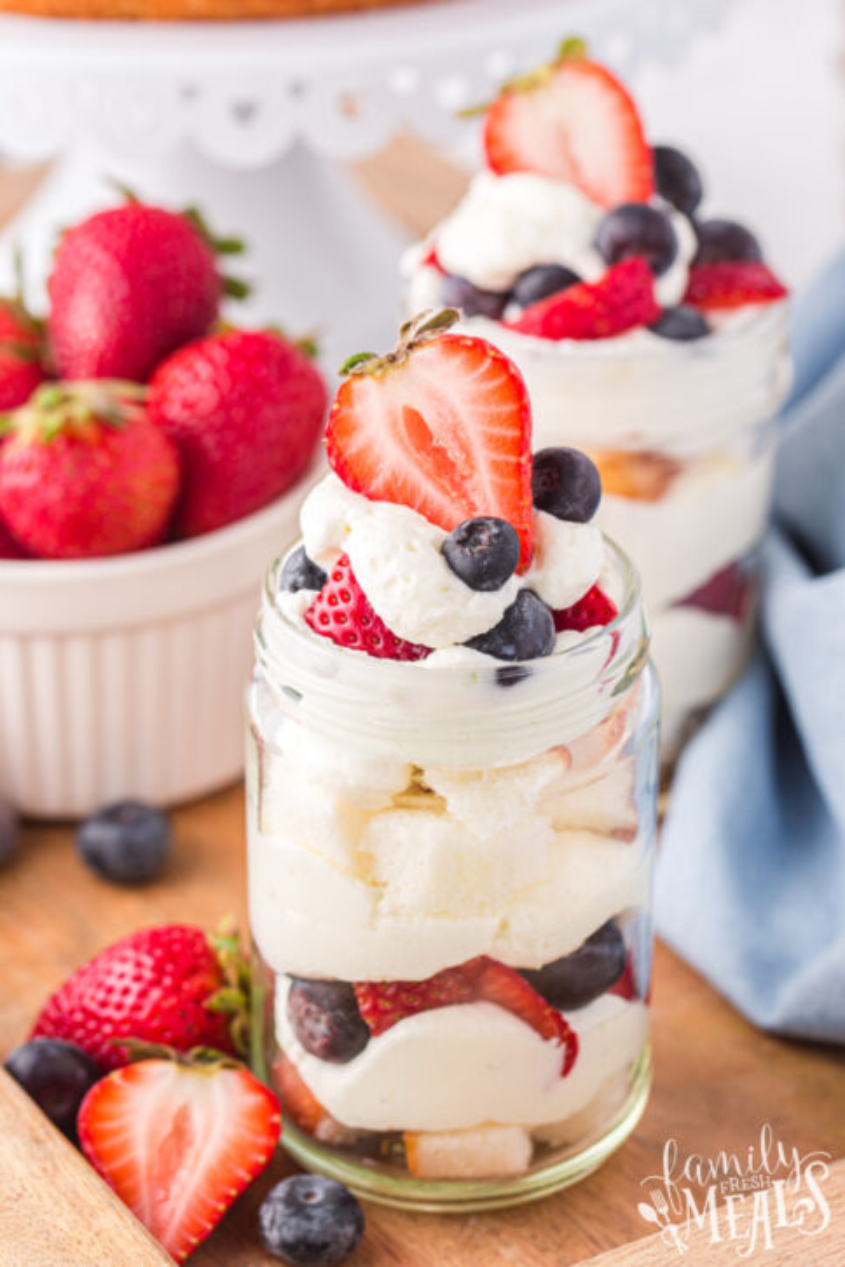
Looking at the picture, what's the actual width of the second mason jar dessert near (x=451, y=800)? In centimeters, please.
6.9
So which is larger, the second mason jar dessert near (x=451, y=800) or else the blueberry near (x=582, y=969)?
second mason jar dessert
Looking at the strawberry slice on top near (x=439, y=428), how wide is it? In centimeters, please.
3.2
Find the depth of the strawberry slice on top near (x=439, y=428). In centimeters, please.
44.7
